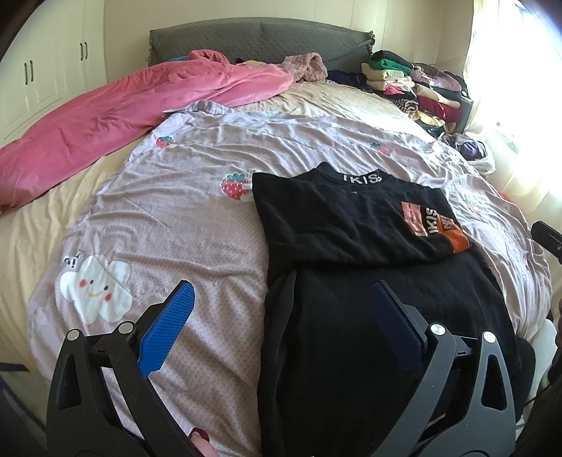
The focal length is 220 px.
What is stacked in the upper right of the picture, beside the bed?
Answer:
It is a pile of clothes in various colours.
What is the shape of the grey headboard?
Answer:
The grey headboard is a wide, roughly rectangular panel.
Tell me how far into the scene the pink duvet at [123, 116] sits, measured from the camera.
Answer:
Around 51.1 cm.
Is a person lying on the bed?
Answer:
No, nobody is lying on the bed.
